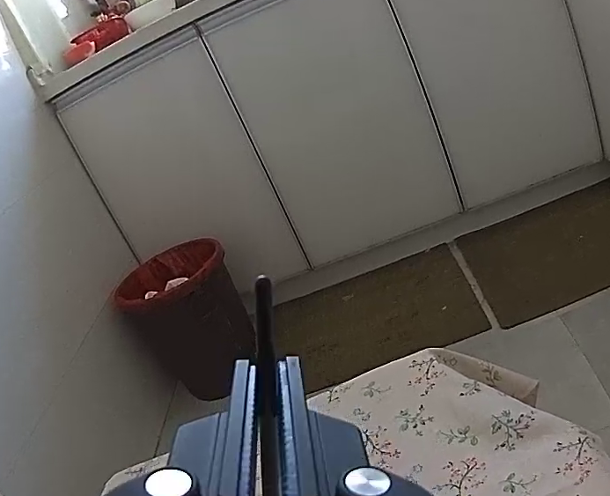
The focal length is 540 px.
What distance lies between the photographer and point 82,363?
97.4 centimetres

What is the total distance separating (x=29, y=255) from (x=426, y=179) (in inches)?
34.74

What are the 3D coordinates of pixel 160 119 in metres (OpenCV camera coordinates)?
(-0.325, -0.292, 1.175)

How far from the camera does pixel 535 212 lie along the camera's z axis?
1.296 m

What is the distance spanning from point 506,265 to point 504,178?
0.223 m

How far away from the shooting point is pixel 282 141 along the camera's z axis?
1.203m

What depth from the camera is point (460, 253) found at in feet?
4.268

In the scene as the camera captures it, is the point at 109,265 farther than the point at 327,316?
No

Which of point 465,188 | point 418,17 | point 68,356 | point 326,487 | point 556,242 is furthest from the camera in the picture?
point 465,188

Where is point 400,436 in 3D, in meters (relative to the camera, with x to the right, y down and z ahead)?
(0.104, 0.201, 0.550)

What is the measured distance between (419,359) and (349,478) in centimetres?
57.6

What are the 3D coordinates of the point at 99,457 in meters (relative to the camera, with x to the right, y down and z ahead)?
(-0.378, 0.393, 0.907)

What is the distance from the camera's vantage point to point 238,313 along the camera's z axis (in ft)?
3.849

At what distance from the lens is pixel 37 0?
1.197 metres

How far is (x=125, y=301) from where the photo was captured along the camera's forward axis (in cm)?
109.1

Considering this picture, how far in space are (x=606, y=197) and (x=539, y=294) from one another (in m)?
0.398

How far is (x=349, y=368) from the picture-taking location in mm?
1093

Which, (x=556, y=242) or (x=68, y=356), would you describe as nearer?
(x=68, y=356)

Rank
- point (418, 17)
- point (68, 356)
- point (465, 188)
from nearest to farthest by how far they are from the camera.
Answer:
point (68, 356)
point (418, 17)
point (465, 188)

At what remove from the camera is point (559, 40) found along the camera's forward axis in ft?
3.561

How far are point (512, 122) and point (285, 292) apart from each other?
709 millimetres

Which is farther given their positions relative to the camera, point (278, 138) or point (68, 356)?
point (278, 138)

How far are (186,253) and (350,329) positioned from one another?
42.0 centimetres
